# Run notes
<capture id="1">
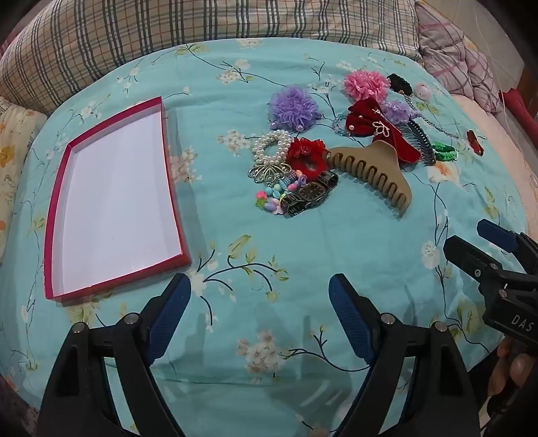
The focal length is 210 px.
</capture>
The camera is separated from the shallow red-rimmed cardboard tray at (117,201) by 224 mm.
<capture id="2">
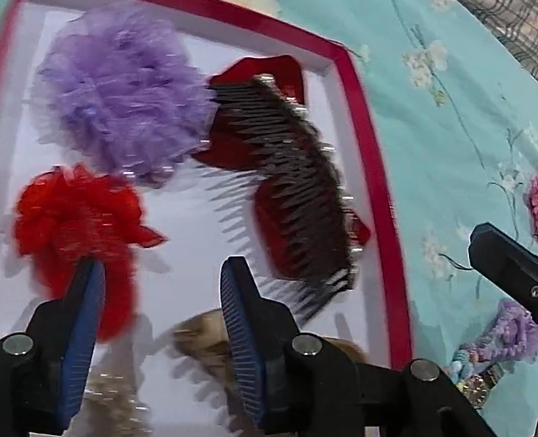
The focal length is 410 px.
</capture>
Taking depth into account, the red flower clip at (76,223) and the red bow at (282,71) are 150 mm apart.
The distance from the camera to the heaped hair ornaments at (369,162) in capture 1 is 205 mm.
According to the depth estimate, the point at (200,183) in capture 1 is 235 mm from the camera.
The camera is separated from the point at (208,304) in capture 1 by 170 mm.
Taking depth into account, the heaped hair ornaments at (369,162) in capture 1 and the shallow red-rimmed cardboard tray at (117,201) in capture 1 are 312 mm apart.
